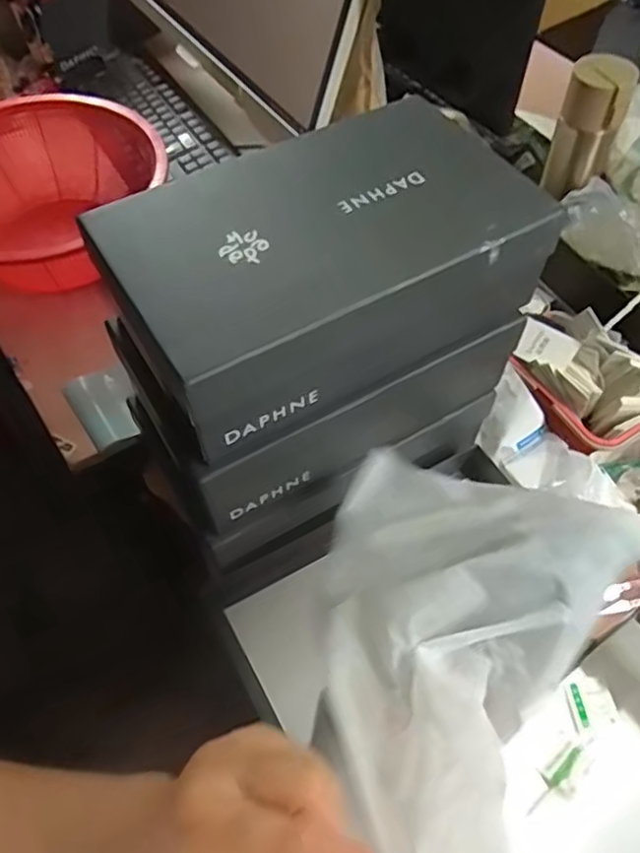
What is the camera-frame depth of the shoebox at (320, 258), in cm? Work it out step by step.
Edges: (155, 377), (540, 187)
True size across the view ≈ 31.7 cm
Size in pixels = √((540 - 155)² + (377 - 187)²) = 429 px
Focal length ≈ 640 px
Distance from the camera = focal length · true size / size in pixels = 640 · 31.7 / 429 = 47.3 cm
